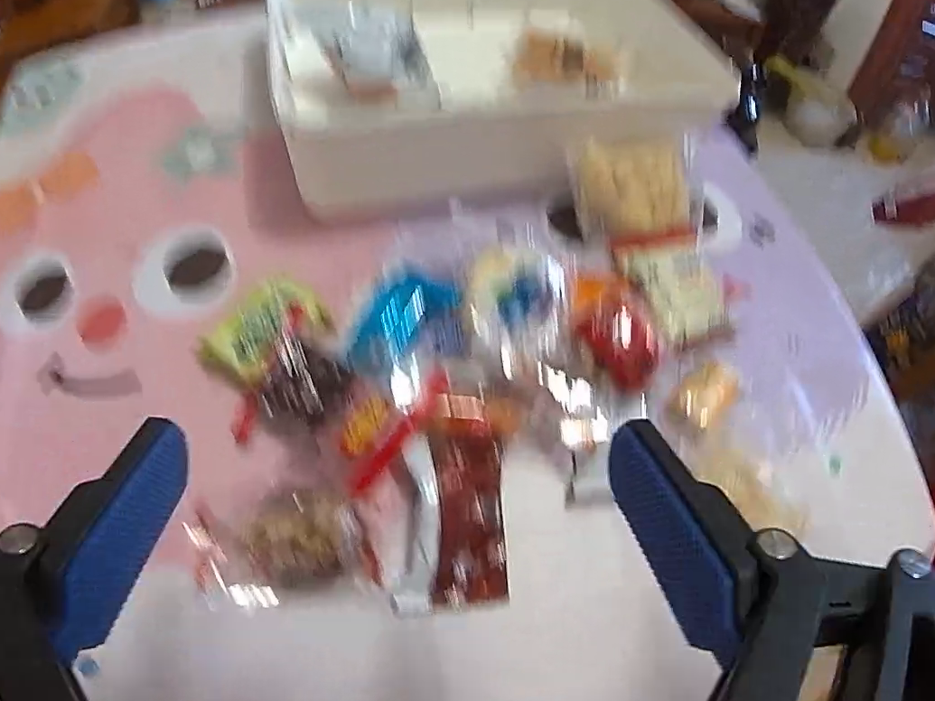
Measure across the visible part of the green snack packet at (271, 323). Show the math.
Physical size: about 6.2 cm
Opposite edges: (217, 365), (312, 293)
Size in pixels = sqrt((312 - 217)^2 + (365 - 293)^2) = 119 px
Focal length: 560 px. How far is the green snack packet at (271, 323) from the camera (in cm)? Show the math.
Depth = focal length * physical size / size in pixels = 560 * 6.2 / 119 = 29.2 cm
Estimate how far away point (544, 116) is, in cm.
30.5
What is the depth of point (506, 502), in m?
0.24
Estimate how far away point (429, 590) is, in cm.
21.7
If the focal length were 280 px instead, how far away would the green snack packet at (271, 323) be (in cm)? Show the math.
Depth = focal length * physical size / size in pixels = 280 * 6.2 / 119 = 14.6 cm
